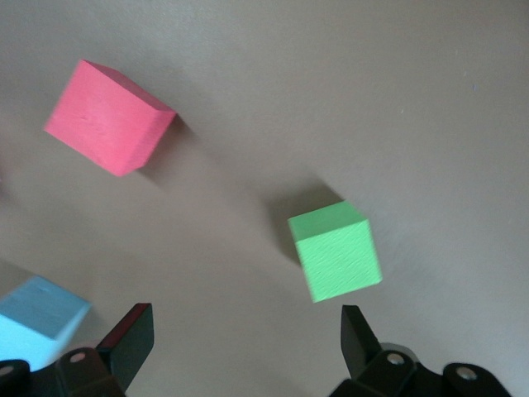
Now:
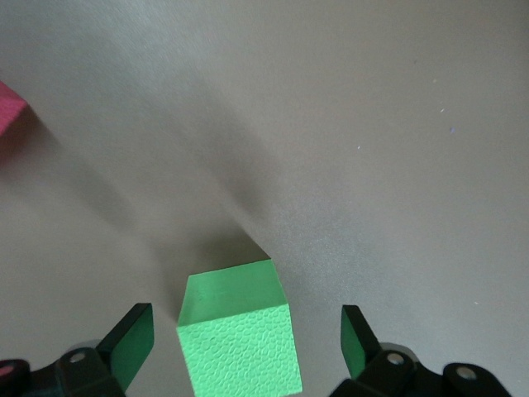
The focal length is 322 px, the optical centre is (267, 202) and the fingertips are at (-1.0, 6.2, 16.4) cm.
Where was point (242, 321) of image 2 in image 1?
[336, 235]
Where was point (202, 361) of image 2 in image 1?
[313, 264]
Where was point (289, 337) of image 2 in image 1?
[369, 244]
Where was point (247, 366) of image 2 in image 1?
[343, 265]
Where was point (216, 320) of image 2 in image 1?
[320, 235]
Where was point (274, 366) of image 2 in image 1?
[360, 264]
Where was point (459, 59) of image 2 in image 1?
[474, 33]
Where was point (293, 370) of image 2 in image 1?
[374, 266]
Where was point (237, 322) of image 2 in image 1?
[333, 235]
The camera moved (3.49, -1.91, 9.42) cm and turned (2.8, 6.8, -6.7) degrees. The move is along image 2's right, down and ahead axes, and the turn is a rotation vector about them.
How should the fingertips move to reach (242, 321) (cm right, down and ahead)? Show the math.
In image 1: (336, 235)
Lens distortion: small
Without the rotation = (336, 235) rotated by (-2.8, -6.8, 6.7) degrees = (292, 256)
Parallax in y = 256 - 321 = -65 px
Pixels from centre = 256 - 202 = 54 px
Depth = (focal length * move down - pixels from centre * move ahead) / parallax = (322 * (-1.91) - 54 * 9.42) / (-65) = (-615.02 - 508.68) / (-65) = -1123.7 / (-65) = 17.3 cm
Right of the camera = (x - centre x) * depth / focal length = (242 - 267) * 17.3 / 322 = -1.3 cm
Down from the camera = (y - centre y) * depth / focal length = (321 - 202) * 17.3 / 322 = 6.4 cm
From the fingertips = (right, down, depth) - fingertips = (-1.3, 6.4, 17.3) - (-1.0, 6.2, 16.4) = (-0.3, 0.2, 0.9) cm
Between the fingers? maybe
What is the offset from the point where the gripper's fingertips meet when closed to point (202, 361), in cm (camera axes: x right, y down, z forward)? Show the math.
In image 1: (313, 264)
Lens distortion: small
Without the rotation = (313, 264) rotated by (-2.8, -6.8, 6.7) degrees = (266, 283)
Parallax in y = 283 - 361 = -78 px
Pixels from centre = 283 - 202 = 81 px
Depth = (focal length * move down - pixels from centre * move ahead) / parallax = (322 * (-1.91) - 81 * 9.42) / (-78) = (-615.02 - 763.02) / (-78) = -1378.04 / (-78) = 17.7 cm
Right of the camera ≈ -3.6 cm
Down from the camera ≈ 8.9 cm
From the fingertips = (right, down, depth) - fingertips = (-3.6, 8.9, 17.7) - (-1.0, 6.2, 16.4) = (-2.6, 2.7, 1.3) cm
Between the fingers? no
